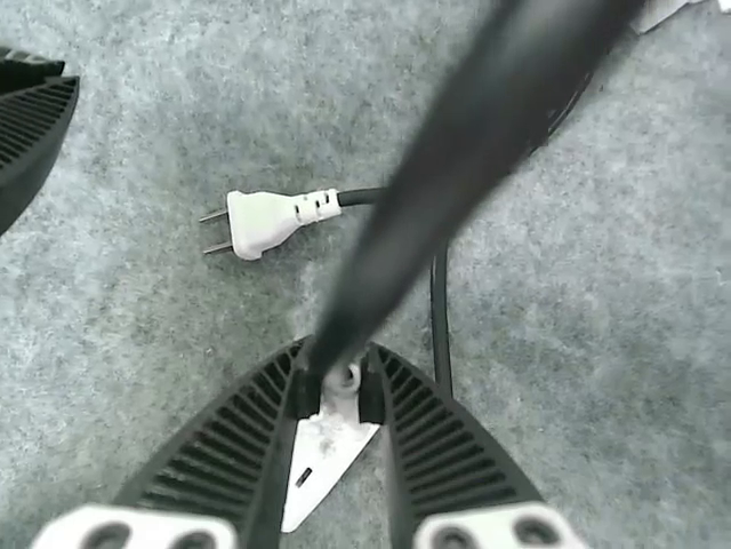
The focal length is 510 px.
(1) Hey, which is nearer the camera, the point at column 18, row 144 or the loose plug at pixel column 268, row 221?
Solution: The point at column 18, row 144
